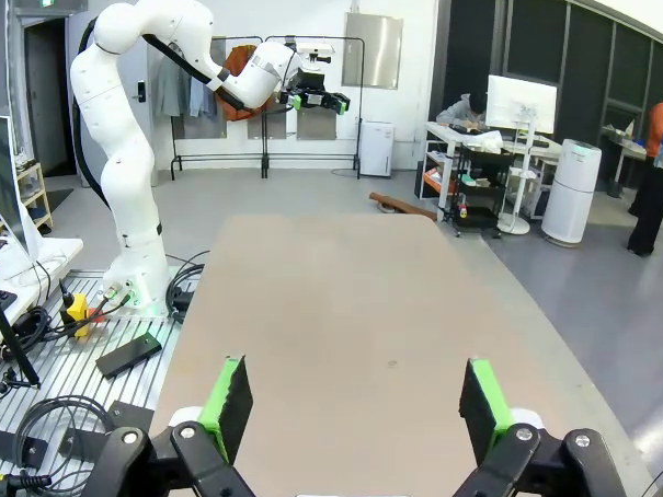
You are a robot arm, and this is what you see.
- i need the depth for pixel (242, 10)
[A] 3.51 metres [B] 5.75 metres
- A
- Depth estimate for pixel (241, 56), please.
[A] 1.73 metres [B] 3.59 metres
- B
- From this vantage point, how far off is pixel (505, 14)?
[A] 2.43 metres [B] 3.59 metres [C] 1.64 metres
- B
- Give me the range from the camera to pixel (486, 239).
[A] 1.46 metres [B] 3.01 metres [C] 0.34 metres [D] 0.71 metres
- B
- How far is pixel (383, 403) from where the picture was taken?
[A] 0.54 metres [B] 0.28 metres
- A
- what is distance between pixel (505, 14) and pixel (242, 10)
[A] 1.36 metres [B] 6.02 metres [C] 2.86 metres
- C
